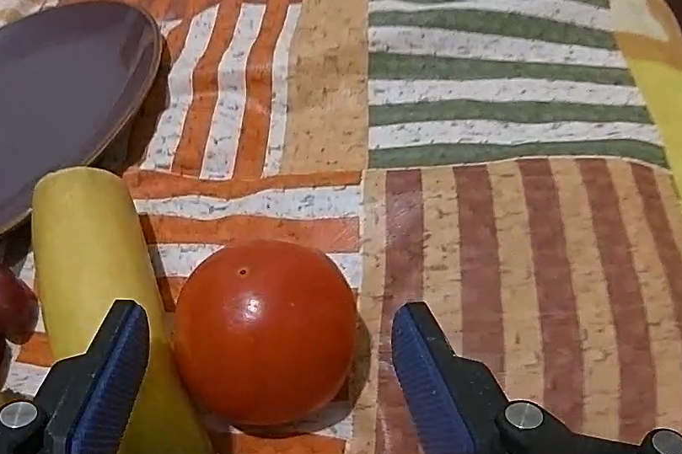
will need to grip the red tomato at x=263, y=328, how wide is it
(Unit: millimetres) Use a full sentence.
The real width of the red tomato at x=263, y=328 is roughly 46mm.
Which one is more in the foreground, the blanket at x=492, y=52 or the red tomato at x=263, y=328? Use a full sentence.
The nearer to the camera, of the blanket at x=492, y=52 and the red tomato at x=263, y=328, is the red tomato.
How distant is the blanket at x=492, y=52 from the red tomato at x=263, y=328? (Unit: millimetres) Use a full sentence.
Measured point to point, the red tomato at x=263, y=328 and the blanket at x=492, y=52 are 165mm apart.
